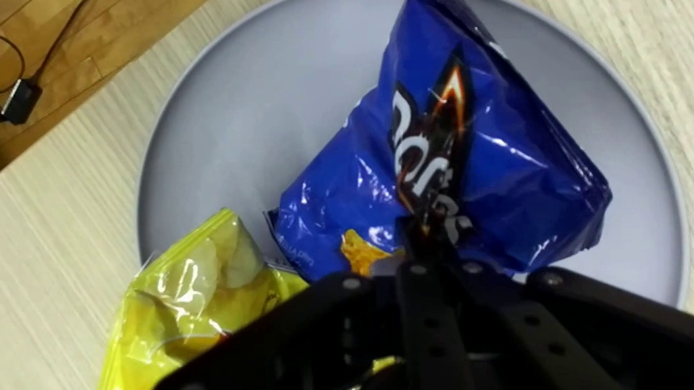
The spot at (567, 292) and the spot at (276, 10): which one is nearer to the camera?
The spot at (567, 292).

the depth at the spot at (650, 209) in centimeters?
Roughly 21.7 centimeters.

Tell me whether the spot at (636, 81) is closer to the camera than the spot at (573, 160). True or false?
False.

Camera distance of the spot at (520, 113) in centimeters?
Roughly 14.2 centimeters.

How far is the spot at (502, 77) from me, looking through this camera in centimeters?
Roughly 14.2 centimeters.

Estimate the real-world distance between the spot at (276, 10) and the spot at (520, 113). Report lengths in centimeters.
Roughly 13.7 centimeters.

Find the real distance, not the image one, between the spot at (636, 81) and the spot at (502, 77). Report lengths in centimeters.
Roughly 10.7 centimeters.

